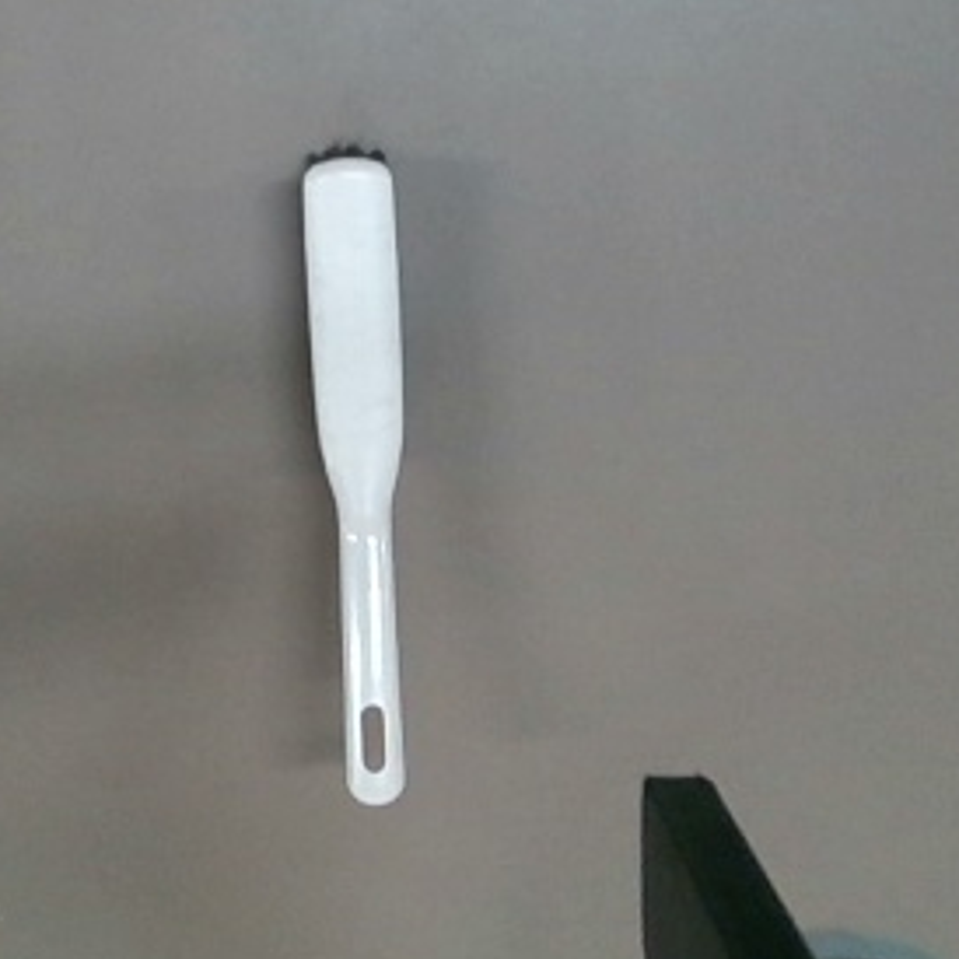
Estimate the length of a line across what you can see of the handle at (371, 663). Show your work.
True span ≈ 12.7 cm
Opposite edges: (366, 530), (377, 803)
Span in the image = √((377 - 366)² + (803 - 530)²) = 273 px
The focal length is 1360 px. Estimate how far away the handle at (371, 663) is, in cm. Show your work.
Depth = focal length · true span / span in the image = 1360 · 12.7 / 273 = 63.3 cm
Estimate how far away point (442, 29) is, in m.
0.61
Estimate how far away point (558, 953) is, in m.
0.68
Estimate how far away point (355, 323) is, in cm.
58.6
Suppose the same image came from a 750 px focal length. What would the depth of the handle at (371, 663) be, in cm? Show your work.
Depth = focal length · true span / span in the image = 750 · 12.7 / 273 = 34.9 cm
